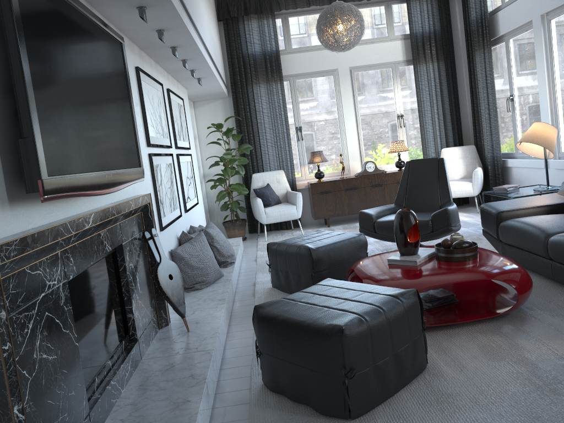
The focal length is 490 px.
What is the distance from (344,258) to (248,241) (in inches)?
109

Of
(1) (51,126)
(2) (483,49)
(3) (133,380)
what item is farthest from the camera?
(2) (483,49)

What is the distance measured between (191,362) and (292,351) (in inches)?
20.8

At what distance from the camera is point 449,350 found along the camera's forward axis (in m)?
2.35

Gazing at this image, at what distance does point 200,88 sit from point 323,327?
4149 millimetres

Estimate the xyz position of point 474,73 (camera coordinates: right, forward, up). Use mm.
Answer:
(2517, 6380, 1548)

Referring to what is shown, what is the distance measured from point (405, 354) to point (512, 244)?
1840mm

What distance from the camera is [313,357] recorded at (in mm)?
1916

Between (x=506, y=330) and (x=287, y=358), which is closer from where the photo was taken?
(x=287, y=358)

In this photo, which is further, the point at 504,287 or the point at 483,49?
the point at 483,49

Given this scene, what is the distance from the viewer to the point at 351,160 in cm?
678

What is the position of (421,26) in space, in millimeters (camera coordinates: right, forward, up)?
(1876, 6585, 2237)

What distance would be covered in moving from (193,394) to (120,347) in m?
0.47

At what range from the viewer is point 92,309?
1.94 metres

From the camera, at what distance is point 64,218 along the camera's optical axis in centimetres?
173

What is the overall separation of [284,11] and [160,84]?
334cm

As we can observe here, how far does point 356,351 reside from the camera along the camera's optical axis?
6.10 ft

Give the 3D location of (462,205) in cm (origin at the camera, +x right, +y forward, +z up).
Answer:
(249, 673, -18)

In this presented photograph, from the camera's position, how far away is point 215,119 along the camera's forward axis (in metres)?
6.67

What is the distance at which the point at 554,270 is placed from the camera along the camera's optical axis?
3.01 meters

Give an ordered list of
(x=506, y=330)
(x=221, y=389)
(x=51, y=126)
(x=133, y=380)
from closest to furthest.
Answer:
(x=51, y=126) → (x=133, y=380) → (x=221, y=389) → (x=506, y=330)

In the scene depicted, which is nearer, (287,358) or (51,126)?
(51,126)

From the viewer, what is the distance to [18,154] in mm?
1494
